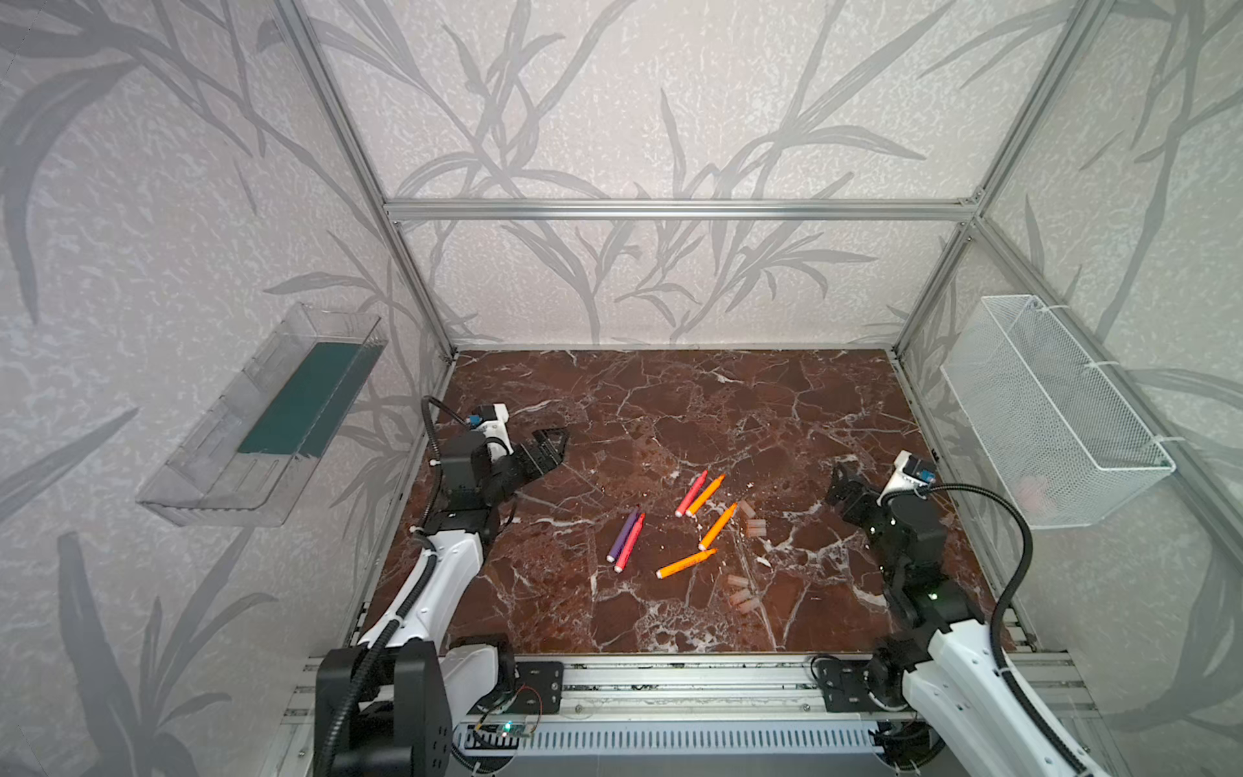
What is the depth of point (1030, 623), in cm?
86.4
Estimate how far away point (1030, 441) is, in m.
0.818
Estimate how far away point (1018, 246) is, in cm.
89.4
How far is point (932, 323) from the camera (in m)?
1.168
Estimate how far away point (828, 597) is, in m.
0.844
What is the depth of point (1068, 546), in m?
0.787
